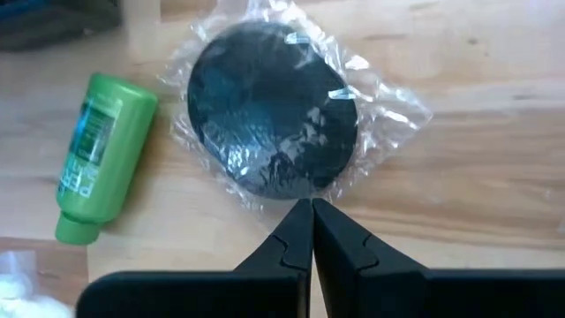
(1) Say which is nearer to the lens: point <485, 41> or point <85, 257>.
Solution: point <485, 41>
(2) Work out how much farther point <164, 210> lies from the camera than point <310, 91> does.
Solution: 1.5 inches
(3) How much distance separates the camera from point <81, 162>?
Solution: 6.0 inches
(4) Check whether point <57, 43> lies at a greater depth than point <312, 106>. (yes/no)
Solution: yes
(5) Q: distance between point <312, 106> and point <57, 43>?
Solution: 6.7 inches
(6) What is the direct line distance between point <164, 210> and point <310, 91>?
Solution: 4.5 inches
